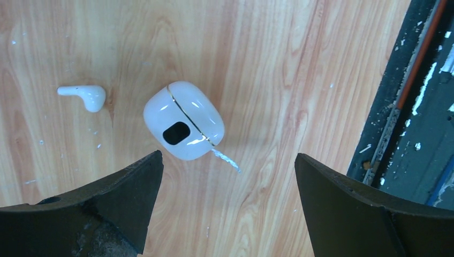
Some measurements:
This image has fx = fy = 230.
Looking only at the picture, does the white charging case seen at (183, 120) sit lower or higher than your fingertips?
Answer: higher
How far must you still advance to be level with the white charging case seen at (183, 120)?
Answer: 1.9 centimetres
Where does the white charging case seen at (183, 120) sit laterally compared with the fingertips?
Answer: left by 2.9 centimetres
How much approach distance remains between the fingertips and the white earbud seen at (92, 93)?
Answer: 3.1 centimetres
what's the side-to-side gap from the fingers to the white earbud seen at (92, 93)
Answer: left by 8.8 centimetres
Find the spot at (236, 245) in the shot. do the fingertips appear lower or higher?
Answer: higher
